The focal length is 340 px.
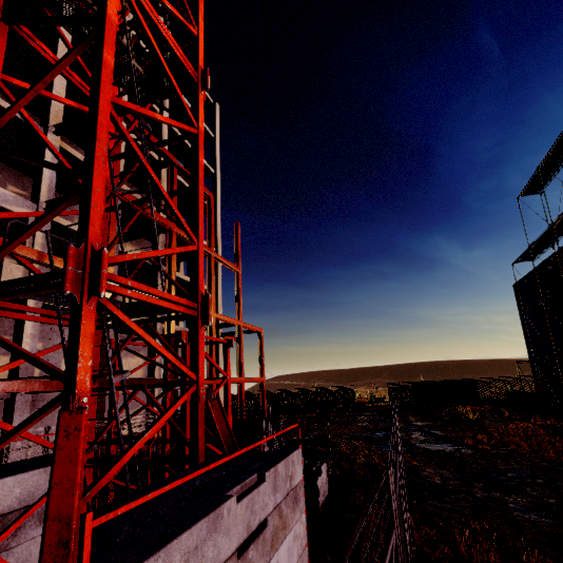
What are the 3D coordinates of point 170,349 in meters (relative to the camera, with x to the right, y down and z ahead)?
(-1.99, 1.23, 6.02)

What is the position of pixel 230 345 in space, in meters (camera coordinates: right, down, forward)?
(-1.71, 2.15, 11.19)

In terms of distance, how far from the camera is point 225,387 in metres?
10.8

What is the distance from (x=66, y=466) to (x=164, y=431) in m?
9.00

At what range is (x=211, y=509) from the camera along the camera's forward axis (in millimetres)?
3103

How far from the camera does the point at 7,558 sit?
4.80 meters

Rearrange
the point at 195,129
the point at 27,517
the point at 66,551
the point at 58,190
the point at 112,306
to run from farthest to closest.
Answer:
the point at 58,190 > the point at 195,129 > the point at 27,517 > the point at 112,306 > the point at 66,551

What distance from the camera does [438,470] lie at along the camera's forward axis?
11699 millimetres

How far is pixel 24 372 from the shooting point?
13.5 meters

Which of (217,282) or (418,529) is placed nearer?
(418,529)

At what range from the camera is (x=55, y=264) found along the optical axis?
11334 millimetres

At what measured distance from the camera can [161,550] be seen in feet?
7.77

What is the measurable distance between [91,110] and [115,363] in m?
7.14

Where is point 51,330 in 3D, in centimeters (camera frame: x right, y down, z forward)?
(-1301, 282, 1921)

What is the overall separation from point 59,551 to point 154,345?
2.53 metres

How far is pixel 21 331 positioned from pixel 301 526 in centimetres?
1397

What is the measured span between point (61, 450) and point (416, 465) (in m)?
13.1

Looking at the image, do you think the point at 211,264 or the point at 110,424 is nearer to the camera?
the point at 110,424

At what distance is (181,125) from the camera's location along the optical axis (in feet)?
21.4

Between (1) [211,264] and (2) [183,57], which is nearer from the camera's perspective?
(2) [183,57]

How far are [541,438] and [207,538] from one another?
18.5 m

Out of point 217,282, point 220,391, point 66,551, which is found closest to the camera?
point 66,551

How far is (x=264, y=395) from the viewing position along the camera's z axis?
26.4 m
